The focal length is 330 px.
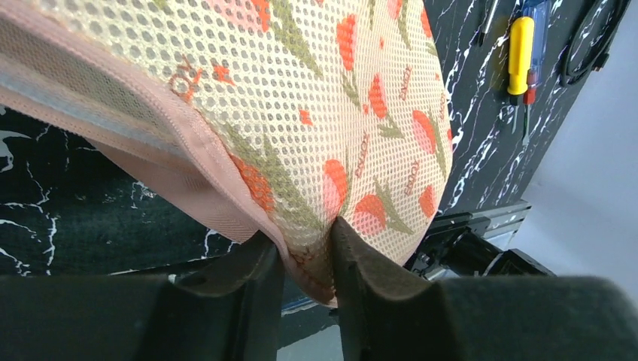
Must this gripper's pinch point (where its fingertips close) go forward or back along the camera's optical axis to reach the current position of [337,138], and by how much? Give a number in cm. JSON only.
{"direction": "back", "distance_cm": 2.1}

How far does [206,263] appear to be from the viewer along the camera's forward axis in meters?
0.21

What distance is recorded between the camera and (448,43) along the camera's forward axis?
26.2 centimetres

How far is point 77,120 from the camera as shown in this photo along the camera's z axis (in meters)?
0.09

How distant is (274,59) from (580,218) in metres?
0.69

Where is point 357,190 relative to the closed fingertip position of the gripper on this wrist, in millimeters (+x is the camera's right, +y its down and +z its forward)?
(23, -14, 1)

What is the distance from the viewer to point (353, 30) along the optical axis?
140mm

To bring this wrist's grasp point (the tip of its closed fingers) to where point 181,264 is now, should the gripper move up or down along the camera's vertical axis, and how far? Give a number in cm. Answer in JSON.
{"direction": "down", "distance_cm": 3.3}

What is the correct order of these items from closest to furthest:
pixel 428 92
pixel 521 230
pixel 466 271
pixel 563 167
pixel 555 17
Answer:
pixel 428 92 → pixel 555 17 → pixel 466 271 → pixel 563 167 → pixel 521 230

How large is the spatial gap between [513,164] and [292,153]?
0.49 meters

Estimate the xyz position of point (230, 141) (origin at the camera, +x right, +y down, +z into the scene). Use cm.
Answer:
(-2.4, -1.2, 9.4)

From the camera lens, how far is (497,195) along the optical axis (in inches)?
20.12

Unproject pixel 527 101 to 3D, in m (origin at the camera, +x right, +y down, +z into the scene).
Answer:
(0.248, -0.095, 0.372)

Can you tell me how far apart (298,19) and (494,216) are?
0.55m

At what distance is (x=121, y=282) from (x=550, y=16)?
46.1 centimetres

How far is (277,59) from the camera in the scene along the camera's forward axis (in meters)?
0.11

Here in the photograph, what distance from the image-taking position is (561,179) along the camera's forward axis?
59.5cm

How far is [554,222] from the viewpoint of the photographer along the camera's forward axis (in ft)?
2.00

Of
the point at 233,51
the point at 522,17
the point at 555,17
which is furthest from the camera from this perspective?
the point at 555,17

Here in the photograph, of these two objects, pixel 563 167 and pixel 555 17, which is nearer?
pixel 555 17

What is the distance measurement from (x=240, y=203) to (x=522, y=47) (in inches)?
13.49

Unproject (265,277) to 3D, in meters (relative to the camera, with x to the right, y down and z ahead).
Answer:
(-0.013, 0.025, 0.087)

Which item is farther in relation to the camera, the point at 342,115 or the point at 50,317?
the point at 342,115

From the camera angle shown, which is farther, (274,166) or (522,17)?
(522,17)

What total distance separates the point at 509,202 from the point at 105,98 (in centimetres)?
62.9

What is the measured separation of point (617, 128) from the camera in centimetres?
53.1

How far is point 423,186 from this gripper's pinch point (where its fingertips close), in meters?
0.08
